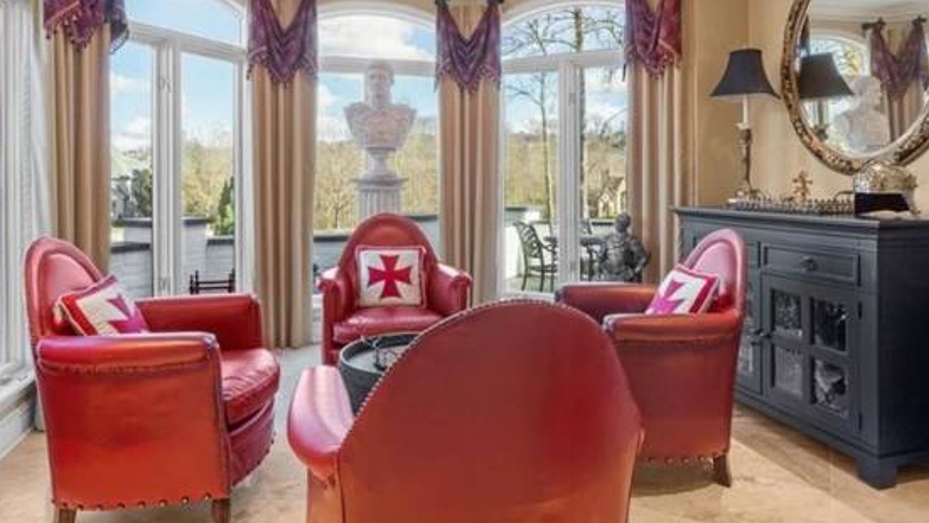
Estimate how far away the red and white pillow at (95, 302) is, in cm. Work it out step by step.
Edges: (55, 322), (143, 316)
Actual size ≈ 31.2 cm
Size in the image = √((143 - 55)² + (322 - 316)²) = 88 px
Focal length ≈ 670 px
Distance = focal length × actual size / size in the image = 670 × 31.2 / 88 = 237.5 cm
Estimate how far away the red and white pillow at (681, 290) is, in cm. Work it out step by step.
Edges: (645, 313), (717, 279)
Actual size ≈ 31.8 cm
Size in the image = √((717 - 645)² + (313 - 279)²) = 80 px
Distance = focal length × actual size / size in the image = 670 × 31.8 / 80 = 266.3 cm
